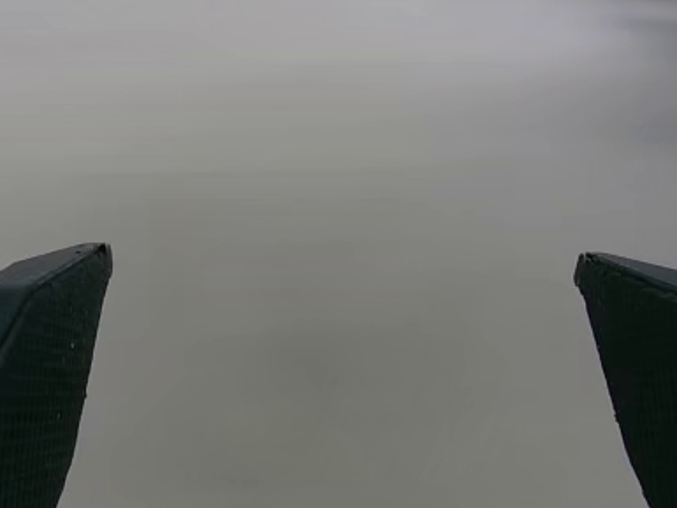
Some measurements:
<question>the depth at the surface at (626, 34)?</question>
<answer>42.5 cm.</answer>
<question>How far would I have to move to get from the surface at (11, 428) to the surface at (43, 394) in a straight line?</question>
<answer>0.8 cm.</answer>
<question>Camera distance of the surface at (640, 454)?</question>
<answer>8.8 cm.</answer>
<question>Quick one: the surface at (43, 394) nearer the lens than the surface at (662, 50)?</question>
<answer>Yes.</answer>
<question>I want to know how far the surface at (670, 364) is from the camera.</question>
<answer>8.1 cm.</answer>
